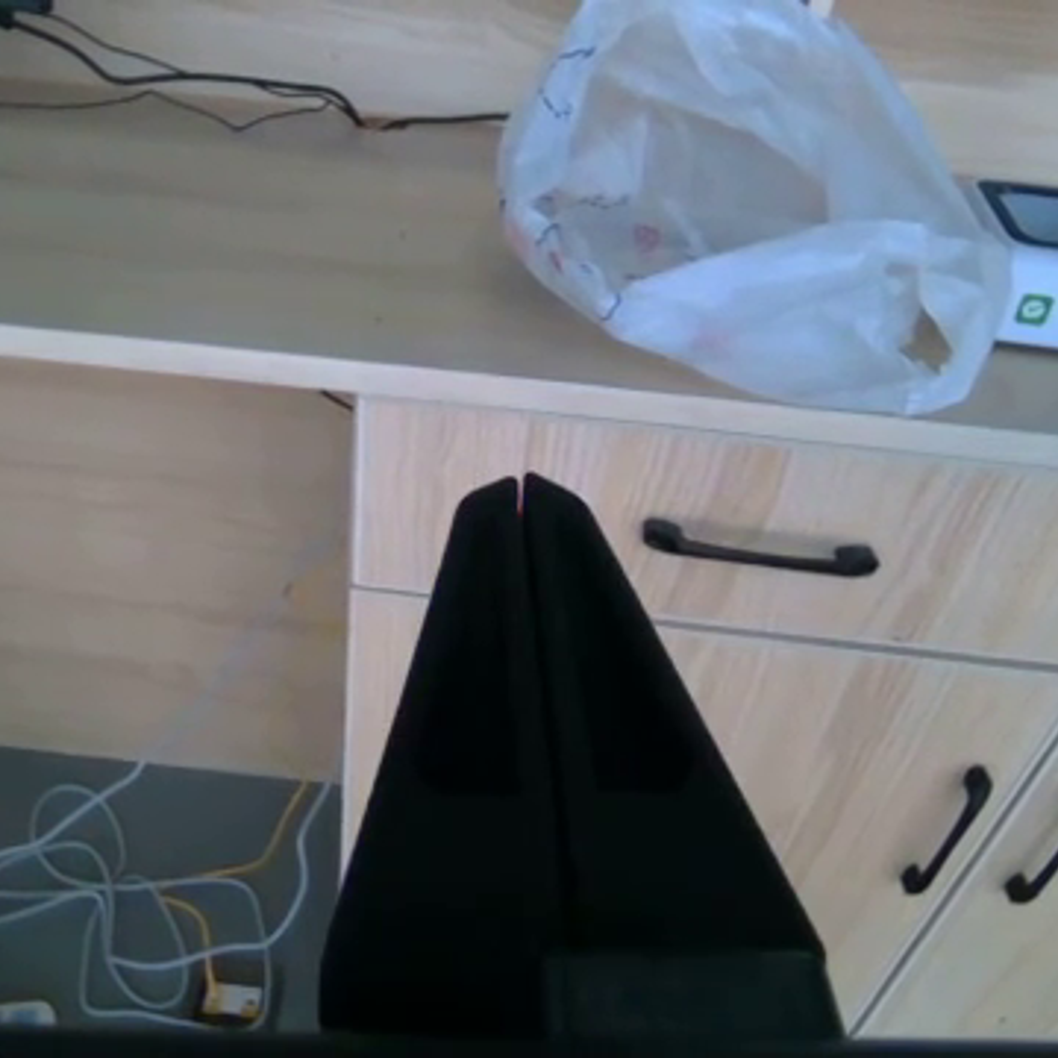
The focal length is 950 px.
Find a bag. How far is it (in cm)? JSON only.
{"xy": [742, 218], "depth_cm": 65.8}
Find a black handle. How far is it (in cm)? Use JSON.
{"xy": [918, 877], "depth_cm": 71.3}
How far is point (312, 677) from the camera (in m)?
1.39
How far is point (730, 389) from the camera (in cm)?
50.0
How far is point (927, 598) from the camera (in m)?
0.57
